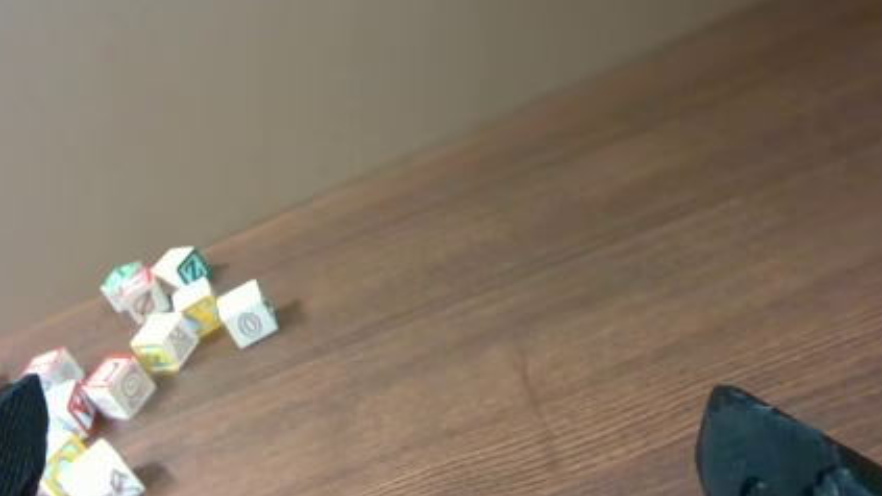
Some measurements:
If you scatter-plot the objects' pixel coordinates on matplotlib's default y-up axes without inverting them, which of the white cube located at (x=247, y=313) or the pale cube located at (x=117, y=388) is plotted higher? the pale cube
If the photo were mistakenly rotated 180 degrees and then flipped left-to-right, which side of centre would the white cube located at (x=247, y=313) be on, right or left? left
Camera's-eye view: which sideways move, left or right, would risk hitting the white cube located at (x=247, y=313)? left
